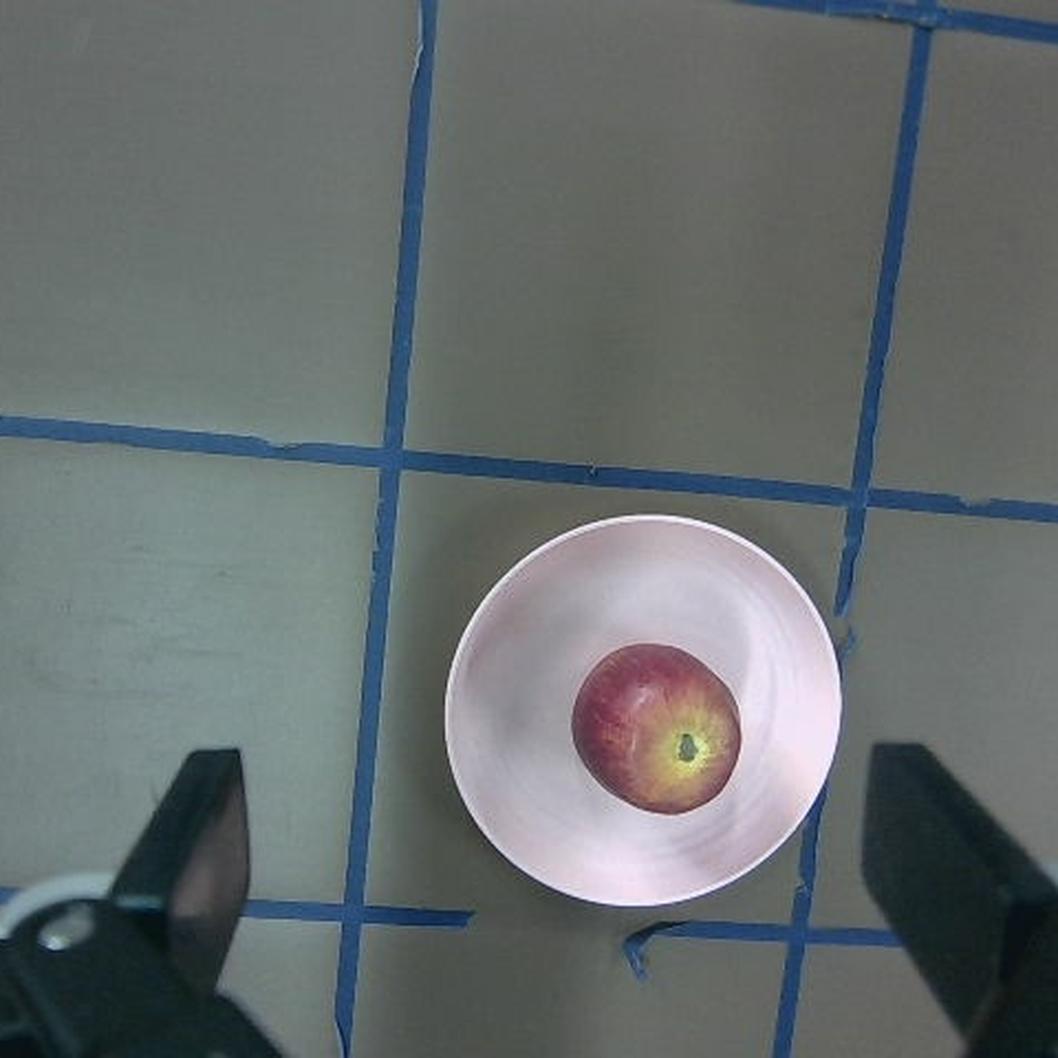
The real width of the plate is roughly 196 mm.
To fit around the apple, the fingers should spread 76 mm.
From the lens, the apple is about 456 mm away.
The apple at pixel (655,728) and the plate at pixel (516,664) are 88 mm apart.
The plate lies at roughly 518 mm from the camera.
